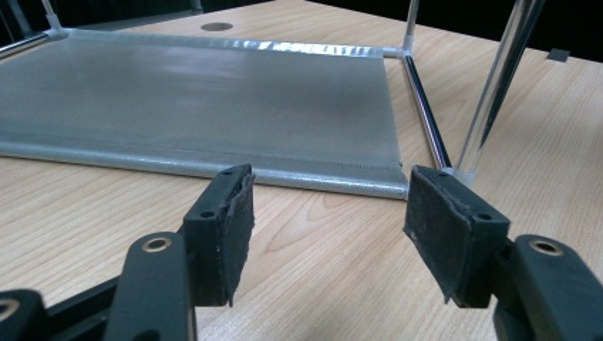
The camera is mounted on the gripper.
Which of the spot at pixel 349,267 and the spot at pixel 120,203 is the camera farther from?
It would be the spot at pixel 120,203.
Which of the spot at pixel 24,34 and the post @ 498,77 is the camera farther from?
It would be the spot at pixel 24,34.
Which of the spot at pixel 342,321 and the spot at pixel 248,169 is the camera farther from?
It would be the spot at pixel 342,321.
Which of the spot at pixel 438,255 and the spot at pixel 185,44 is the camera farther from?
It would be the spot at pixel 185,44.
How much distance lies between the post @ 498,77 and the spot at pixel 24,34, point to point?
Close to 168.1 centimeters.
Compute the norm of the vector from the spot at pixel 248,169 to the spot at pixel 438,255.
They're about 6.1 centimeters apart.
